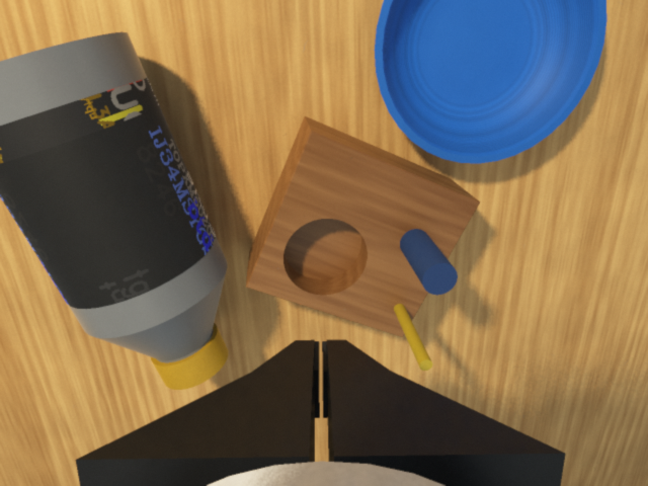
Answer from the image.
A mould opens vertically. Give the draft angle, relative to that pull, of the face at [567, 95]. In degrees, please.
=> 31°
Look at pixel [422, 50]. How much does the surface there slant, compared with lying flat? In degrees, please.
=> 2°
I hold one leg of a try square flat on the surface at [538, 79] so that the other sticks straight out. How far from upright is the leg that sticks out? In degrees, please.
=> 36°
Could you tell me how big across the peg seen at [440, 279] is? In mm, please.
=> 12 mm
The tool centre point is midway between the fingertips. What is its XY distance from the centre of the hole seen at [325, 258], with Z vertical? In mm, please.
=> 9 mm
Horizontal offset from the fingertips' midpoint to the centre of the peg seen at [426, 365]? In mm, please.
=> 49 mm
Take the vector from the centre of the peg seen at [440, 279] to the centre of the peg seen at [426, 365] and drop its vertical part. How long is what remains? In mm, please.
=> 31 mm
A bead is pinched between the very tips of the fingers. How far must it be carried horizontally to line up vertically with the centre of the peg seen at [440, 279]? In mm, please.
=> 45 mm
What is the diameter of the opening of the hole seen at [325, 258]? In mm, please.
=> 34 mm
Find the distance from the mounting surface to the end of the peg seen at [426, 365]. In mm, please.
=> 38 mm
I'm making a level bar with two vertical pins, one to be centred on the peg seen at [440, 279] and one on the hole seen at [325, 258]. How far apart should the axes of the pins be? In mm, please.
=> 36 mm
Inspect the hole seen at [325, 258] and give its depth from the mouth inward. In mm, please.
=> 14 mm
